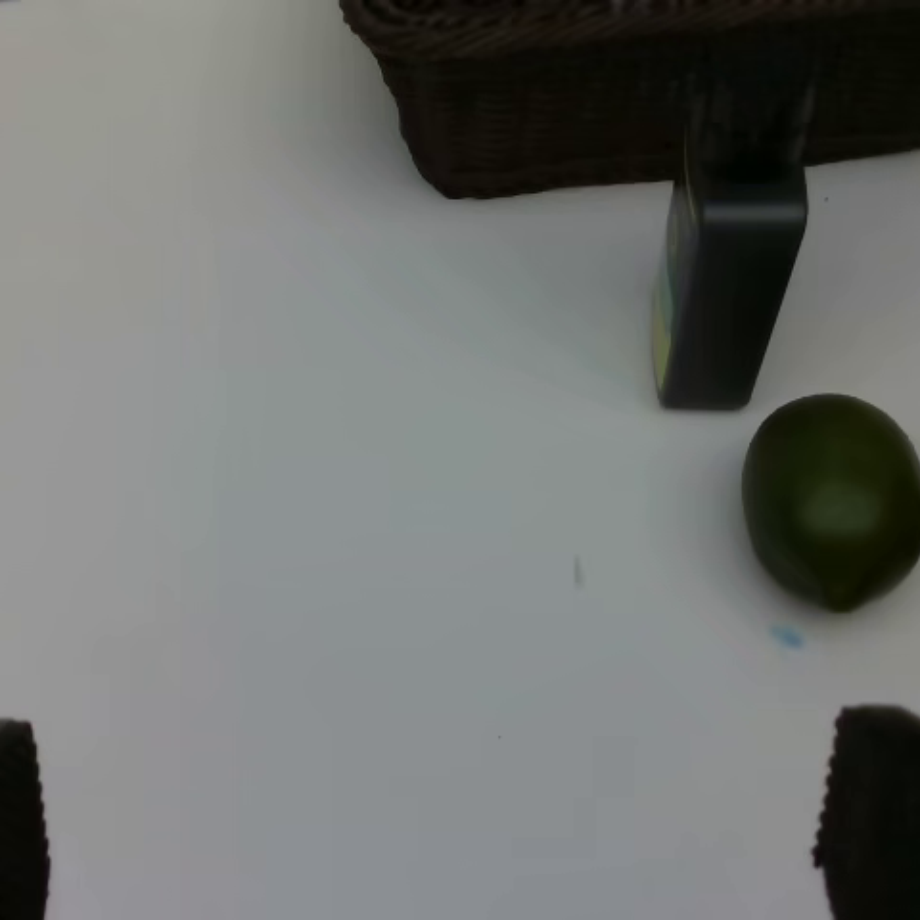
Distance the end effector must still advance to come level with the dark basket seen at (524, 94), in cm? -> about 37.8 cm
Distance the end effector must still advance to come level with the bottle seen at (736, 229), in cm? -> about 26.6 cm
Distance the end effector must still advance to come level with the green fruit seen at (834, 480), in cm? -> about 23.7 cm
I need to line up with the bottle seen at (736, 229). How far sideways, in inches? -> right by 4.1 in
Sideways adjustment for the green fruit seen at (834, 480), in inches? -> right by 5.3 in
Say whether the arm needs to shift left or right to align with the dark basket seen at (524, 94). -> right
